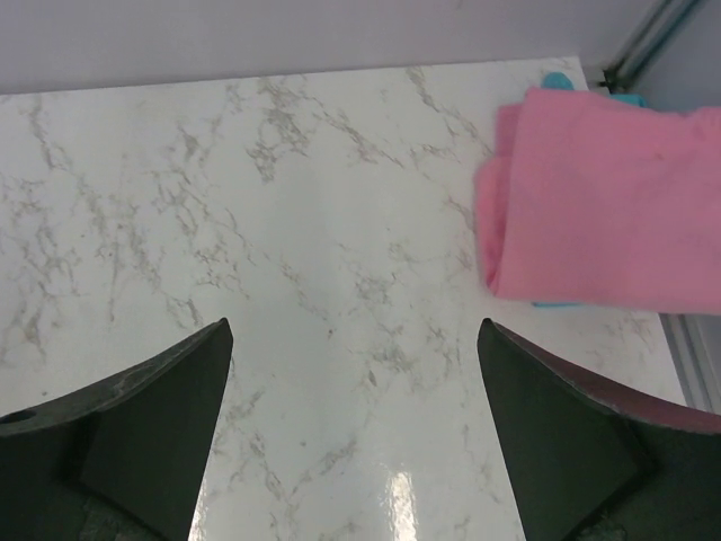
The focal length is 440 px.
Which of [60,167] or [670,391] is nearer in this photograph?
[670,391]

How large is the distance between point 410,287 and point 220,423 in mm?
209

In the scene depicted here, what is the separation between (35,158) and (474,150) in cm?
46.7

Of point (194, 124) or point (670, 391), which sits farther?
point (194, 124)

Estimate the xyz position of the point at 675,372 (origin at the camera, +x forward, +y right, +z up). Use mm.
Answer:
(397, 289, -92)

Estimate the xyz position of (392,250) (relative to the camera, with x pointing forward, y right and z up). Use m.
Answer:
(0.432, 0.033, 0.020)

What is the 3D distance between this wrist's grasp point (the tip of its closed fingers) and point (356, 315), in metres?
0.263

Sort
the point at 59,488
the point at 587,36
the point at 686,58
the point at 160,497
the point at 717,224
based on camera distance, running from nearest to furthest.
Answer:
the point at 59,488, the point at 160,497, the point at 717,224, the point at 686,58, the point at 587,36

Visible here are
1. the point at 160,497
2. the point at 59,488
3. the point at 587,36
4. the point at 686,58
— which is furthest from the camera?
the point at 587,36

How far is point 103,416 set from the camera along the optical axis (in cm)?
7.6

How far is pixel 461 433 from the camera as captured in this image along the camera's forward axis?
1.244 feet

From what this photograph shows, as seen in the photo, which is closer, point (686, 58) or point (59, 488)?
point (59, 488)

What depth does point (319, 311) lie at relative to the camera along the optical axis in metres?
0.412

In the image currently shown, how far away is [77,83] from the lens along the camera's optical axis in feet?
1.602

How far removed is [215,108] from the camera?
0.484 meters

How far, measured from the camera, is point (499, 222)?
1.362 ft

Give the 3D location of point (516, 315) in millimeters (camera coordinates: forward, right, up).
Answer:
(413, 148, -41)

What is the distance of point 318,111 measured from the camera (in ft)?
1.587

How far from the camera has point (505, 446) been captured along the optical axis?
125 mm

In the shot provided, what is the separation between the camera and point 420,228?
1.444ft

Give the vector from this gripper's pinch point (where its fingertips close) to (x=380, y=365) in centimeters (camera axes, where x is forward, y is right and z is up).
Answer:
(24.8, 2.1, -6.4)

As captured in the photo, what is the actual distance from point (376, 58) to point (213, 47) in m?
0.175

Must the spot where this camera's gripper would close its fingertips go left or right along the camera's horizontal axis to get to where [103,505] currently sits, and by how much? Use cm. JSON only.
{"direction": "left", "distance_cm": 4.3}

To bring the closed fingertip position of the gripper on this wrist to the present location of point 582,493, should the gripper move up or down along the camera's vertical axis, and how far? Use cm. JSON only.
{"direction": "down", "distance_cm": 2.1}

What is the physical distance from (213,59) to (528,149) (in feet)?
1.121

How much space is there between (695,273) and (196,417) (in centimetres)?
41.1

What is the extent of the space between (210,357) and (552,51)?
1.752 feet
